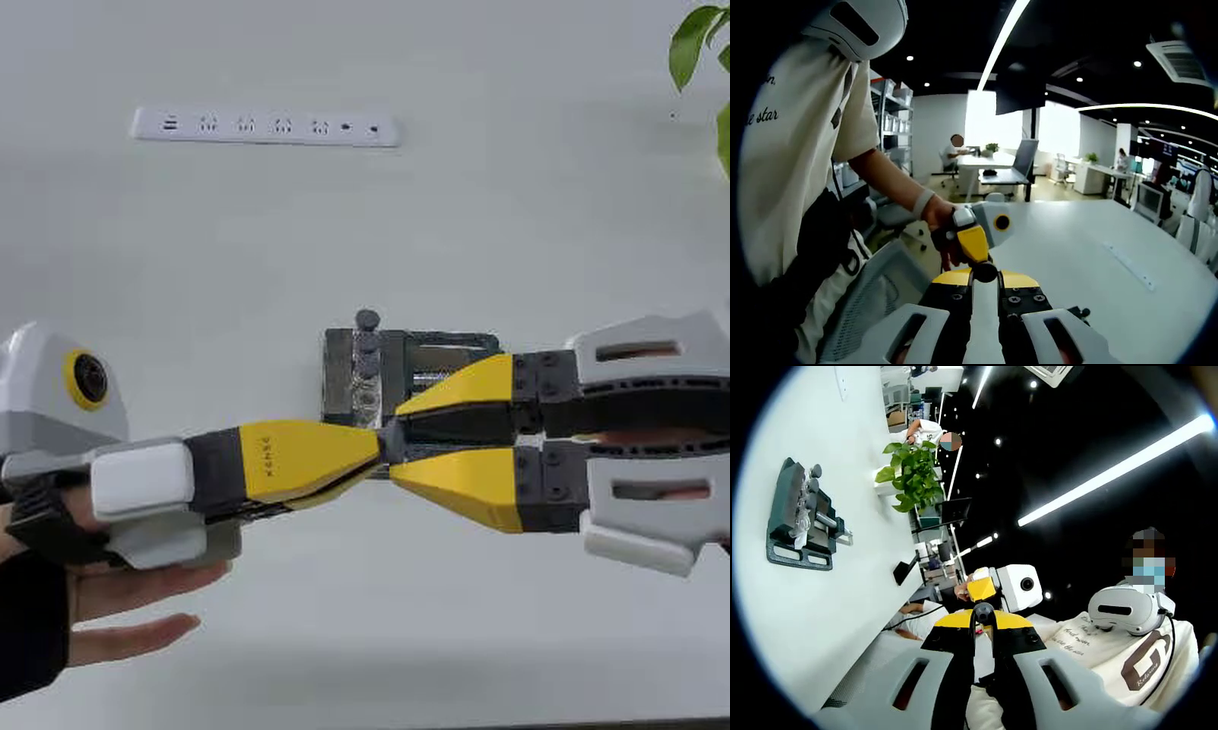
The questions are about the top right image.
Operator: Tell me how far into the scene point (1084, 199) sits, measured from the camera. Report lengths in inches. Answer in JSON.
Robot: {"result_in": 127.7}
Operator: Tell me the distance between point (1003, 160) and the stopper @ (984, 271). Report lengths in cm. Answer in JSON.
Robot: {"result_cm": 280.8}
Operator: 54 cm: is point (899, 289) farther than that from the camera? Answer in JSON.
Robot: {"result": false}
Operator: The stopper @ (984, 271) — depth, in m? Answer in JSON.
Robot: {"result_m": 0.116}
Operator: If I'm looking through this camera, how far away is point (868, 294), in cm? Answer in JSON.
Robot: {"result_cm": 16.6}
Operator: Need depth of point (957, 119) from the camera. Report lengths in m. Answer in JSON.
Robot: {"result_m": 4.029}
